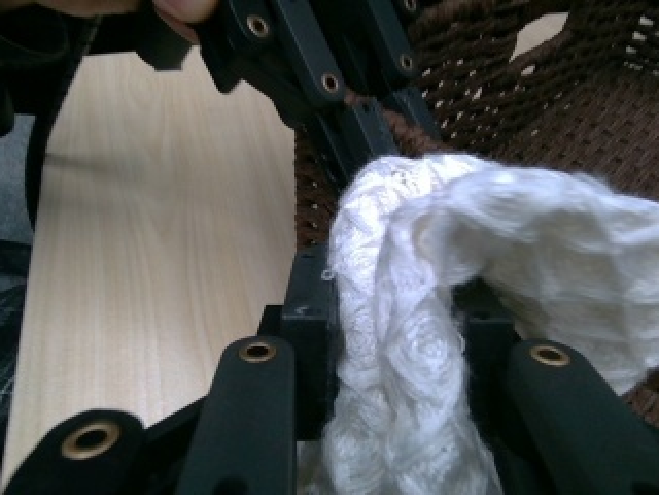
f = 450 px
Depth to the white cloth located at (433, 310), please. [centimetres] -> Estimated at 7.5 centimetres.
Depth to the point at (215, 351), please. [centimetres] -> Estimated at 20.9 centimetres.
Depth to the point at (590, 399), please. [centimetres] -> Estimated at 5.8 centimetres.
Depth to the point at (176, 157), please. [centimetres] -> Estimated at 29.4 centimetres.
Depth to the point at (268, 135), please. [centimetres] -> Estimated at 31.5 centimetres.
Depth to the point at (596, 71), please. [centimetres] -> Estimated at 37.0 centimetres.
